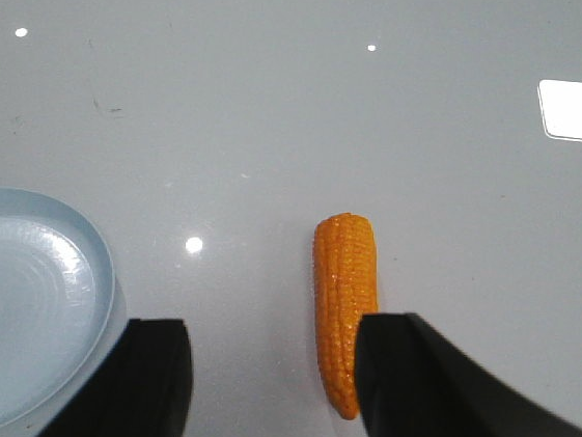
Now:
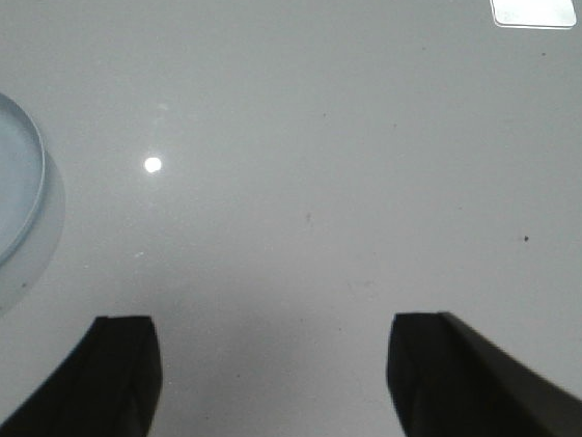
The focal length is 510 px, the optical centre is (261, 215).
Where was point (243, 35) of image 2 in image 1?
[314, 165]
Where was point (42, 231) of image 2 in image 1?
hidden
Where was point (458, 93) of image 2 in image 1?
[541, 244]
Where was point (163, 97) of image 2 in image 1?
[231, 222]
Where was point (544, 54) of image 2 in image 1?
out of view
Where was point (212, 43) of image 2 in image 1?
[283, 170]
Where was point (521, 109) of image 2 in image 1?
out of view
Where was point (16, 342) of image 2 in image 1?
out of view
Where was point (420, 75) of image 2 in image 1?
[499, 220]
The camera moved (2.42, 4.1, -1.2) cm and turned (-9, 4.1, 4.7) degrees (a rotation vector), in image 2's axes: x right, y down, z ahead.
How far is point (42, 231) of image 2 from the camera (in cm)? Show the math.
Same point in image 1: hidden, so can't triangulate
Depth: about 36.4 cm
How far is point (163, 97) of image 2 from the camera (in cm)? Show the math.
Same point in image 1: (231, 222)
Lens distortion: small
Without the rotation = (231, 222) rotated by (9, -4.1, -4.7) degrees = (191, 145)
Shift in y = 145 - 97 = 48 px
Pixels from centre = 145 - 215 = -70 px
Depth = (focal length * move down - pixels from centre * move ahead) / shift = (510 * 4.1 - (-70) * (-1.2)) / 48 = (2091 - 84) / 48 = 2007 / 48 = 41.8 cm
